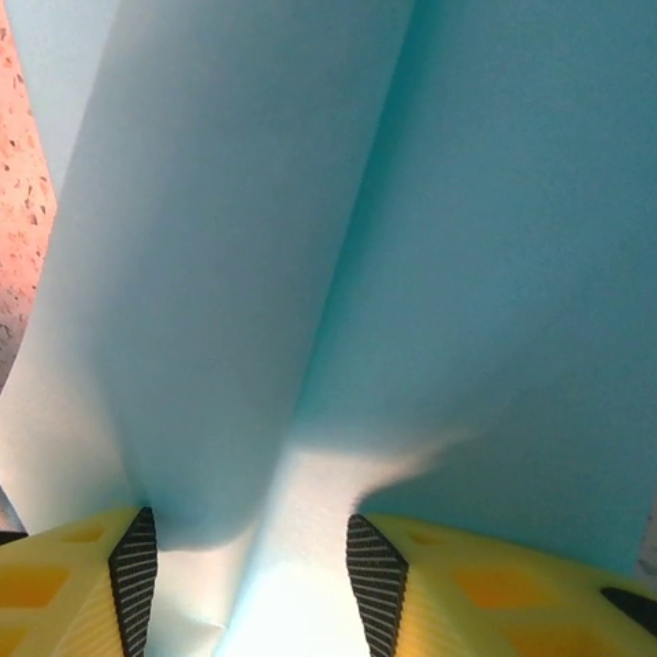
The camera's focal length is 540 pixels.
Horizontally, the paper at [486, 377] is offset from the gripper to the right.
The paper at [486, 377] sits 6.6 cm from the camera.
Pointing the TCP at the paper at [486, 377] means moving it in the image up.
